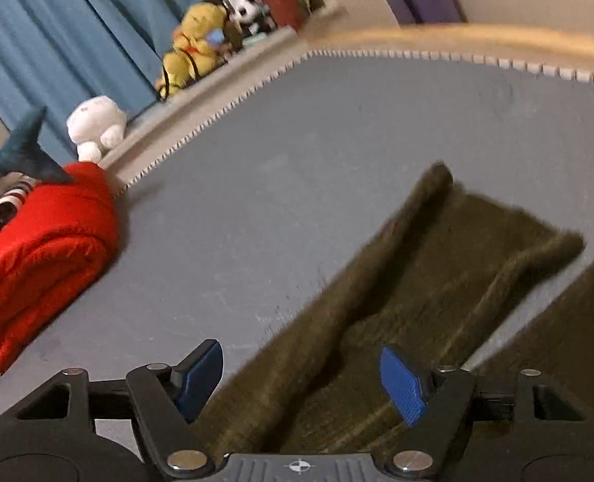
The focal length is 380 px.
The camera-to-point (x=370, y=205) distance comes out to 53.5 cm.
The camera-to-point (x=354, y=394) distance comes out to 33.1 cm.
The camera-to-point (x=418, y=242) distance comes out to 43.5 cm.
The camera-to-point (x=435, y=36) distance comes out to 84.0 cm.
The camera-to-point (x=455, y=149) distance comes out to 52.6 cm.
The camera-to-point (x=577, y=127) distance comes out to 42.2 cm.
